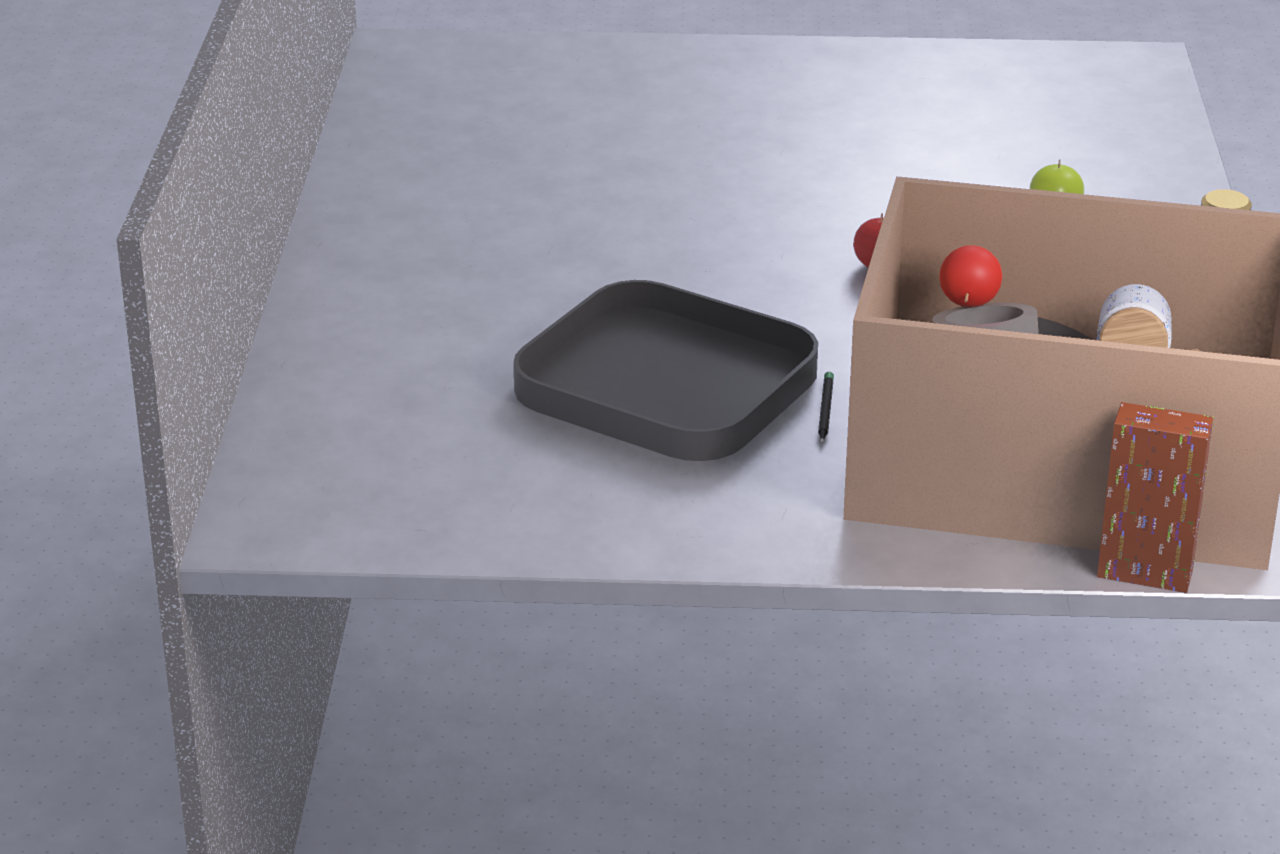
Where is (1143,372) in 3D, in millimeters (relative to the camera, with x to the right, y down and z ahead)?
(455, -49, 2425)

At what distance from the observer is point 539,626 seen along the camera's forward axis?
3.601 m

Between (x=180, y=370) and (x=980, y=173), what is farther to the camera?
(x=980, y=173)

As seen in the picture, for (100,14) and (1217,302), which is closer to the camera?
(1217,302)

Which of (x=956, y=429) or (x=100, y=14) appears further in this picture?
(x=100, y=14)

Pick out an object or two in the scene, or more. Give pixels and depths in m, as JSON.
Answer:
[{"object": "tray", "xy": [666, 369], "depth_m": 2.810}, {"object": "jar", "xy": [1135, 317], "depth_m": 2.495}]

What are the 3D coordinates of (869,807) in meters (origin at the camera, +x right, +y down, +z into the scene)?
(0.281, 0.465, 3.285)

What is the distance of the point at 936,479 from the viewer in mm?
2531

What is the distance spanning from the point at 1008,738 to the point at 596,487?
0.986 metres

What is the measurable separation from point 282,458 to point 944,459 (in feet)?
2.159

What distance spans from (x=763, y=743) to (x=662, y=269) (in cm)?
70.7

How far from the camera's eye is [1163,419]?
2410mm

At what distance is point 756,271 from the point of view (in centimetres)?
299.7

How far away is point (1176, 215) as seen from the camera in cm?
265.5

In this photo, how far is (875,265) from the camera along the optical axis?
254.9 centimetres

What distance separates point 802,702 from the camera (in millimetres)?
3461

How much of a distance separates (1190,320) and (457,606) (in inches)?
50.25

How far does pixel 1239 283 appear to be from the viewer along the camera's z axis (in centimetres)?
267.9
